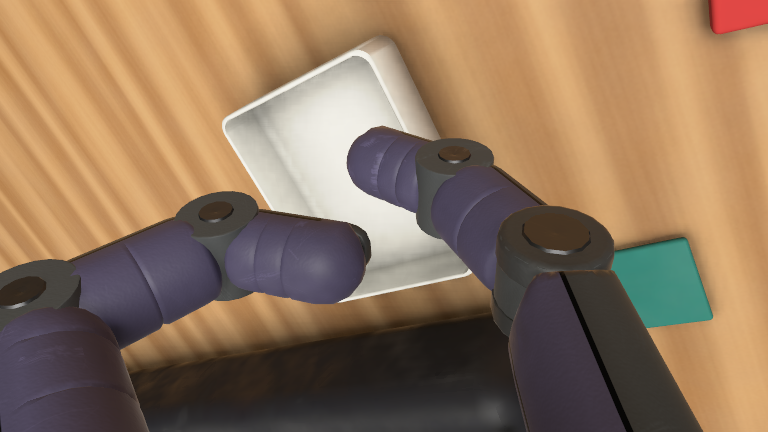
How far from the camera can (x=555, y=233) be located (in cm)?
9.0

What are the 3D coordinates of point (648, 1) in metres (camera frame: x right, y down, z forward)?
(0.127, -0.103, 0.256)

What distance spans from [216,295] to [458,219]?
0.161ft

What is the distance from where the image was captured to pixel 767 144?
0.879 feet

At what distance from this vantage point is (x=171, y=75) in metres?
0.386

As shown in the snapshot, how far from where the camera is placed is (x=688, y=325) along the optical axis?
334 mm

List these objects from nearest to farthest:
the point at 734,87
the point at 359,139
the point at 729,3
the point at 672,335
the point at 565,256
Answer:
the point at 565,256
the point at 359,139
the point at 729,3
the point at 734,87
the point at 672,335

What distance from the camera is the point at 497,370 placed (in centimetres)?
31.6

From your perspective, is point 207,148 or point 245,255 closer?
point 245,255

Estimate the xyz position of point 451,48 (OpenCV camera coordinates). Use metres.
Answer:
(0.038, -0.095, 0.302)

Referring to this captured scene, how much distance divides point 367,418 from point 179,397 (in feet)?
0.719

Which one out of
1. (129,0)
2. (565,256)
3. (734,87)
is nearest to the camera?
(565,256)

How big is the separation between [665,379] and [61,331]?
0.275 feet

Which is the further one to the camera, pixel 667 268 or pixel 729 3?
pixel 667 268

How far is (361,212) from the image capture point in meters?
0.381

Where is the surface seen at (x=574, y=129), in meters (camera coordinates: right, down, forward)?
(0.107, -0.049, 0.299)

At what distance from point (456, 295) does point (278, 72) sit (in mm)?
200

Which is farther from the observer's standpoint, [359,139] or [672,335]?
[672,335]

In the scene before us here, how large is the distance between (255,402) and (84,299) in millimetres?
355

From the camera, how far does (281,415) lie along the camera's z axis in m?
0.392

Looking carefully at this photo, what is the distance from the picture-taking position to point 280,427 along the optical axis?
0.391 metres

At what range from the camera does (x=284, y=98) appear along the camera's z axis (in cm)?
35.7

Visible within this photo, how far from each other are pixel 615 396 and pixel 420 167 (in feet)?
0.207
